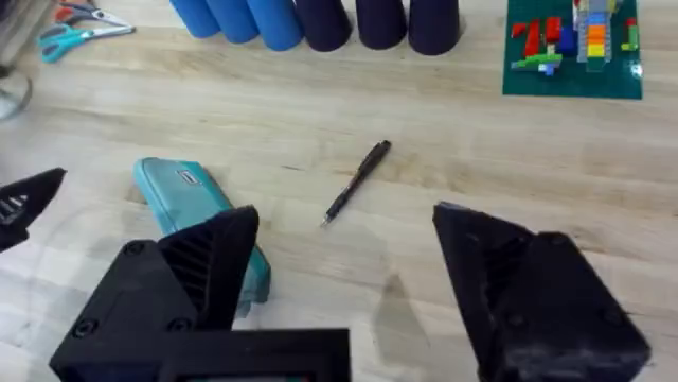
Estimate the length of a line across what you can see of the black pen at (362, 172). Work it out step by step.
True span ≈ 14.1 cm
Edge pixels: (321, 224), (387, 141)
Span in the image = sqrt((387 - 321)^2 + (224 - 141)^2) = 106 px
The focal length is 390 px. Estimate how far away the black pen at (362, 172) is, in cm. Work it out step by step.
Distance from the camera = focal length * true span / span in the image = 390 * 14.1 / 106 = 51.9 cm
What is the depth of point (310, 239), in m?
0.501
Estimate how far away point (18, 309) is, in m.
0.561
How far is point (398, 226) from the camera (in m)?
0.482
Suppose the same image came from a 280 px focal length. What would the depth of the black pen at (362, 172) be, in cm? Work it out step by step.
Distance from the camera = focal length * true span / span in the image = 280 * 14.1 / 106 = 37.2 cm
